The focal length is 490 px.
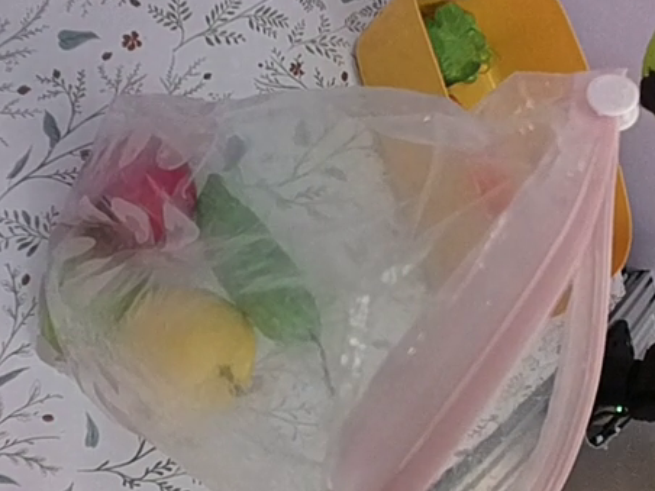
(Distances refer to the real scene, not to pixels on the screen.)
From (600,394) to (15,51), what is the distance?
69.9 centimetres

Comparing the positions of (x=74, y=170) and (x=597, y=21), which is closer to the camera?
(x=74, y=170)

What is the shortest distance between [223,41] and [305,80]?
7.8 cm

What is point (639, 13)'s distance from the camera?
0.489 meters

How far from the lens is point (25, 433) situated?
288mm

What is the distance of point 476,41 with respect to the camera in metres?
0.431

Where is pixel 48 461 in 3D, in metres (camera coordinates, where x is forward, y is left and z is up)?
(0.293, 0.201, -0.153)

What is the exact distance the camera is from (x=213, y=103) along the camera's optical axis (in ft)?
1.181

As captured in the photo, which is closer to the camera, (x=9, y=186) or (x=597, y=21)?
(x=9, y=186)

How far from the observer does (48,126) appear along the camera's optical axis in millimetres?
316

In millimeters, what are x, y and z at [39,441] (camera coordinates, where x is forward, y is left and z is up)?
(293, 206, -137)

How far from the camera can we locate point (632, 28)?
506 mm

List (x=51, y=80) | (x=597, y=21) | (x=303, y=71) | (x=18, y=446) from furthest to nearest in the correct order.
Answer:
(x=597, y=21) > (x=303, y=71) > (x=51, y=80) > (x=18, y=446)

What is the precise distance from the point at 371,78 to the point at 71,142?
0.249 m

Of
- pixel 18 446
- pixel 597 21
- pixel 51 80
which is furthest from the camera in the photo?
pixel 597 21

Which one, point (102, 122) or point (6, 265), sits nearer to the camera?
point (6, 265)

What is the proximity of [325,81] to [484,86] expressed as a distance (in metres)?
0.195

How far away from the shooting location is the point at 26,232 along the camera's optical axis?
30.5cm

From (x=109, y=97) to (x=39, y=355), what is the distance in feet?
0.637

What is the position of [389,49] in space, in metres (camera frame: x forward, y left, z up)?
(0.375, -0.049, 0.158)

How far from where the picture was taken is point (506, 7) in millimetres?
451

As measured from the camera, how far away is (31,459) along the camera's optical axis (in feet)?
0.943

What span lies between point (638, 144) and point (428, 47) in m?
0.431
